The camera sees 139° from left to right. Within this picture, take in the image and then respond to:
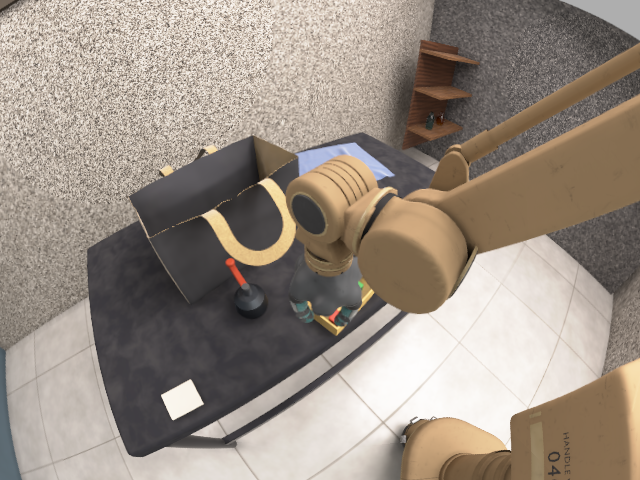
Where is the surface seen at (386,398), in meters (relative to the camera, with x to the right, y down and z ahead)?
(0.308, 0.735, 1.049)

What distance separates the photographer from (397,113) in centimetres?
227.6

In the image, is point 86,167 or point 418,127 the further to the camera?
point 418,127

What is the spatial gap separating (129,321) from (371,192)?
2.084ft

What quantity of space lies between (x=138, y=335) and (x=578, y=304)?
2587 mm

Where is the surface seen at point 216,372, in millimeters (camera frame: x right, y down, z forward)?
(-209, 267, 459)

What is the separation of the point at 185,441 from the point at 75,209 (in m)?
1.32

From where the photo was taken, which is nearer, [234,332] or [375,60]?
[234,332]

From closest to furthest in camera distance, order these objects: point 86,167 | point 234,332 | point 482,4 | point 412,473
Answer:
point 234,332 → point 412,473 → point 86,167 → point 482,4

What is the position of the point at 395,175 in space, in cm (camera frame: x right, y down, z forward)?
(28.4, -24.3, 94.9)

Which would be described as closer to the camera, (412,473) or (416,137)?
(412,473)

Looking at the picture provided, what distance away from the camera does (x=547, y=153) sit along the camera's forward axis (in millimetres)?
113

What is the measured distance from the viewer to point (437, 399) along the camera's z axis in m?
1.03

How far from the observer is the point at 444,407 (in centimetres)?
99.3

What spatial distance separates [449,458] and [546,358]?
3.374 feet

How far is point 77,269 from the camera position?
1.17 metres

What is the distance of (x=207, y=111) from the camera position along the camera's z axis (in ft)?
4.11

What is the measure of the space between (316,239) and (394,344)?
3.870 feet

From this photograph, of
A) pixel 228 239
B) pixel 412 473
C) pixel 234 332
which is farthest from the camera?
pixel 412 473

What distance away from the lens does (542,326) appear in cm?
123.6

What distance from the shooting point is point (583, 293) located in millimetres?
1373

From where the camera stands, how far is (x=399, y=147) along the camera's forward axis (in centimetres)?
264.8

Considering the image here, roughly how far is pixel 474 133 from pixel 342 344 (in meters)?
2.17
